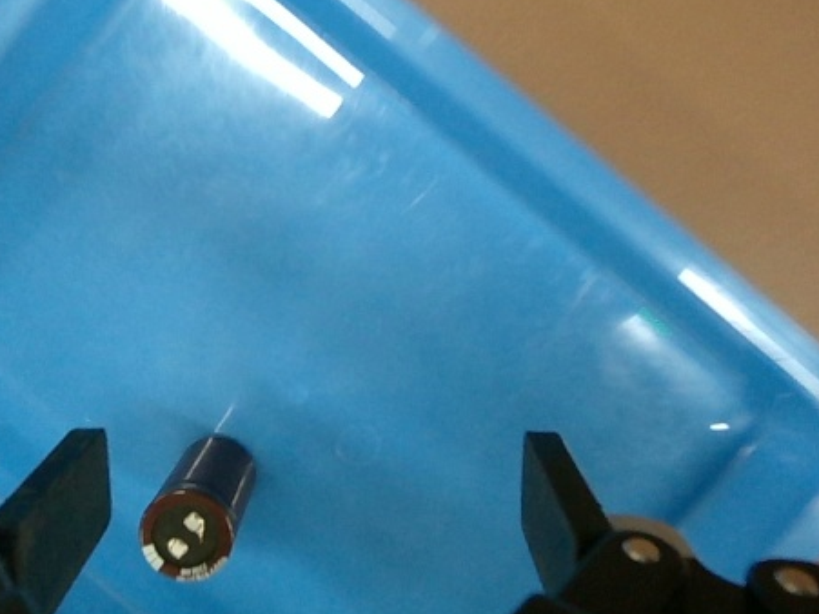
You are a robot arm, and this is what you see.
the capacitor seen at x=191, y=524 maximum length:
2.1 in
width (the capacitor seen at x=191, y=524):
1.1 in
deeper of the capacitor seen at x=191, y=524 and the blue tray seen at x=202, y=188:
The blue tray
